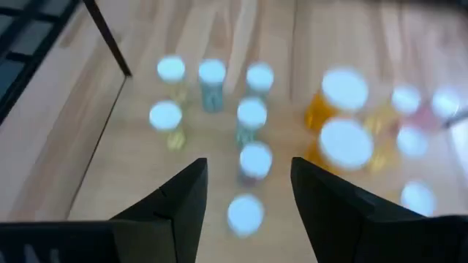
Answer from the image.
How far off is the white cap @ [346, 143] from the hand's fingertips (m)? Answer: 0.123 m
Is the yellowish bottle @ [166, 112] less than 0.081 m from where the fingers end? Answer: No
